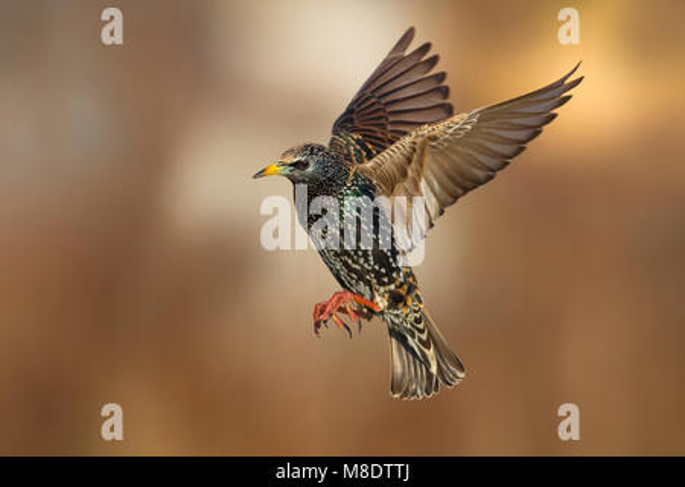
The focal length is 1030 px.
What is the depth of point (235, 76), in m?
0.784
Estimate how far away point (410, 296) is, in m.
0.642
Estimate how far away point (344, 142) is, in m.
0.681
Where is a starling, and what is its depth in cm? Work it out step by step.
Pixel: (398, 168)
Edge pixels: (391, 393), (428, 43)
Size in the image = sqrt((428 - 391)^2 + (393 - 43)^2) = 352 px
Actual size: about 21.5 cm
Depth = focal length * actual size / size in the image = 1030 * 21.5 / 352 = 62.9 cm
